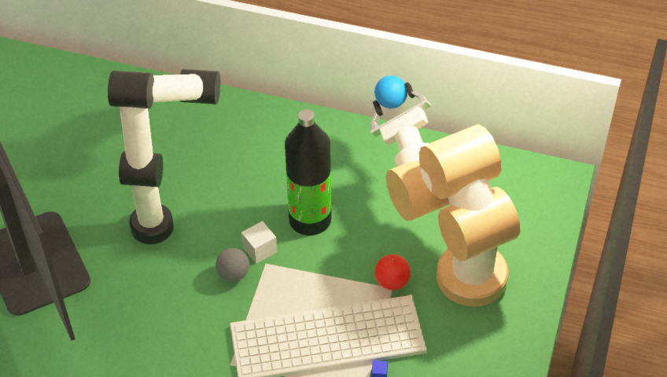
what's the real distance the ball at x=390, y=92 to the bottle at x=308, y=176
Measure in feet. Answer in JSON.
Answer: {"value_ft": 0.8}
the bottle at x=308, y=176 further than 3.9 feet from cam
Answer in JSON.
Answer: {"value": true}
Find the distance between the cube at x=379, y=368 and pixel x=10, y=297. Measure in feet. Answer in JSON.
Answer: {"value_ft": 2.4}
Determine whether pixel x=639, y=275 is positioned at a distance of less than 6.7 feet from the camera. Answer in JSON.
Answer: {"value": false}
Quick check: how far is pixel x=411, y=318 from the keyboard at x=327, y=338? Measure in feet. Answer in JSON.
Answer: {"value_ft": 0.5}
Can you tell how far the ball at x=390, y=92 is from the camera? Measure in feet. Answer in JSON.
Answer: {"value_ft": 8.1}
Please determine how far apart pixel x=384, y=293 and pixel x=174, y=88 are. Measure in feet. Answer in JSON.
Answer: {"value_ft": 1.9}
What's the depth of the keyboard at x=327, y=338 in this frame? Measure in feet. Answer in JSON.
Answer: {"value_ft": 7.7}
